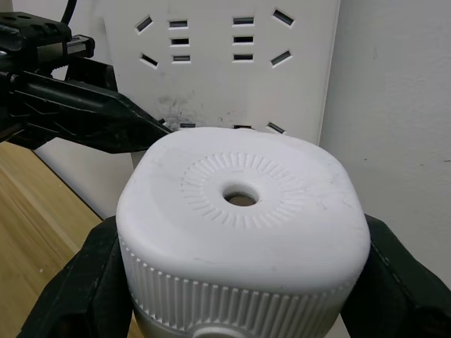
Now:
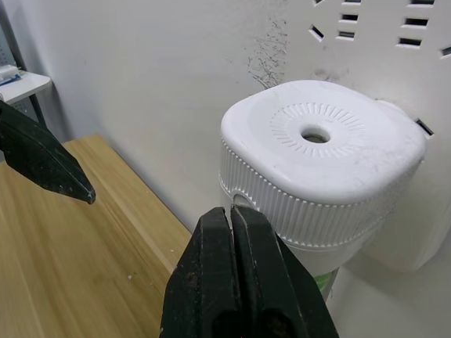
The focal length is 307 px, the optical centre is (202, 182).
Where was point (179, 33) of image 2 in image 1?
hidden
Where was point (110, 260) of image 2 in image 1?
[19, 256]
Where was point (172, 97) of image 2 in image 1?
hidden
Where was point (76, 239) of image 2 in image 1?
out of view
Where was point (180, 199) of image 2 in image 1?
[91, 190]
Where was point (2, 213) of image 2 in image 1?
out of view
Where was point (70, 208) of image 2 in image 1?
out of view
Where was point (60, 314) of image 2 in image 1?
out of view
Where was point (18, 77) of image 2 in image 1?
out of view
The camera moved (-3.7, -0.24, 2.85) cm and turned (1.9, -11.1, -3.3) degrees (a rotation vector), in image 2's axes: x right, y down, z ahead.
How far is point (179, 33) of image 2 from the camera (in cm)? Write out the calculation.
In image 1: hidden, so can't triangulate
Estimated depth ~ 24.6 cm
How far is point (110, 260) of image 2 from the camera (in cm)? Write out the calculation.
In image 1: (19, 256)
Lens distortion: small
Without the rotation = (19, 256) rotated by (-1.9, 11.1, 3.3) degrees = (87, 252)
Shift in x = 87 - 110 = -23 px
Pixels from centre = 87 - 202 = -115 px
Depth = (focal length * move right - pixels from centre * move ahead) / shift = (307 * (-3.7) - (-115) * 2.85) / (-23) = (-1135.9 - (-327.75)) / (-23) = -808.15 / (-23) = 35.1 cm
